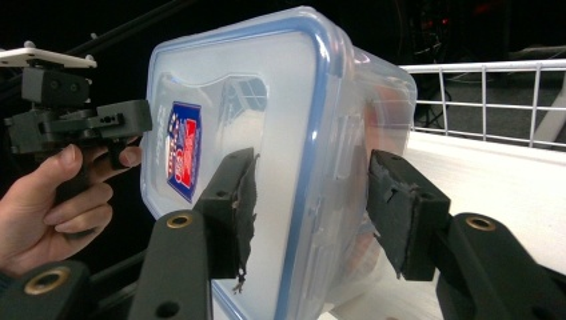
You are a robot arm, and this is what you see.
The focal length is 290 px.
Input: Give the 3D distance separating the spot at pixel x=30, y=63 and the container at x=234, y=100. Give it in centimeters.
Output: 21.0 centimetres
Input: Let me check the distance from the spot at pixel x=231, y=196 to the spot at pixel x=346, y=211. Give it in centimeters.
Output: 5.0 centimetres
Input: Along the viewing direction, how far away is the container at x=234, y=100, in centimeters?
Output: 15.1 centimetres
Input: Taking the spot at pixel x=391, y=180 as the closer one, how much farther is the spot at pixel x=491, y=170, in centimeters?
Output: 9.9 centimetres
